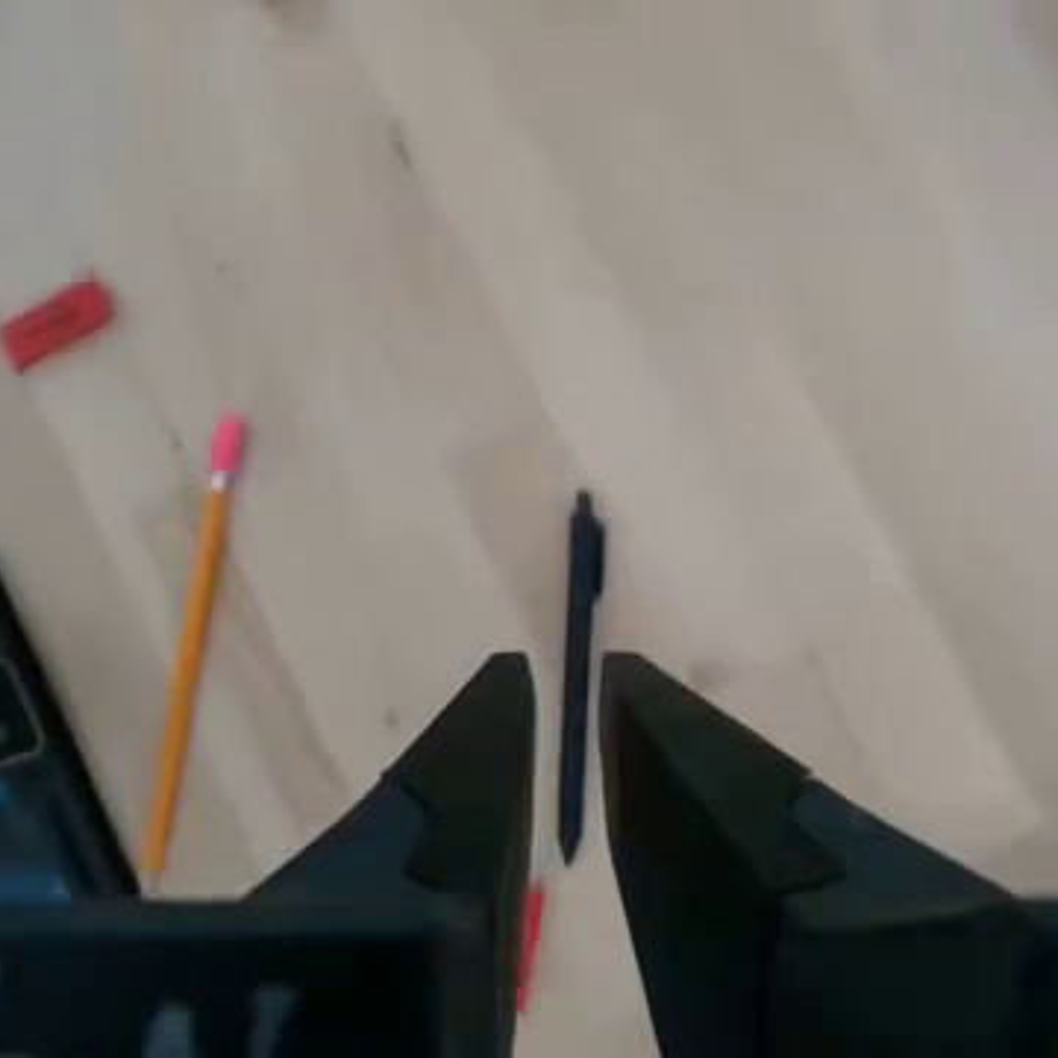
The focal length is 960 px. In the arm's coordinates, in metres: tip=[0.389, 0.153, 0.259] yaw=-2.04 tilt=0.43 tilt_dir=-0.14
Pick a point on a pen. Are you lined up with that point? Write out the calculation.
Pen: pixel (574, 662)
Going straight down, the gripper lands at: (624, 607)
Error right in the picture ≈ -0.020 m
Error up in the picture ≈ -0.021 m
Picture right, in the arm's axes = (cos(yaw), sin(yaw)) = (cos(-2.04), sin(-2.04)) = (-0.452, -0.892)
Picture up, in the arm's axes = (-sin(yaw), cos(yaw)) = (0.892, -0.452)
Move = error right * picture right + error up * picture up = -0.020 * (-0.452, -0.892) + (-0.021) * (0.892, -0.452) = (-0.010, 0.027) m
New position = tip + move = (0.389, 0.153) + (-0.010, 0.027) = (0.379, 0.180) m
Distance to move = sqrt((-0.010)^2 + 0.027^2) = 0.029 m
Lined up (within 0.02 m)? 0.029 >= 0.02, so no
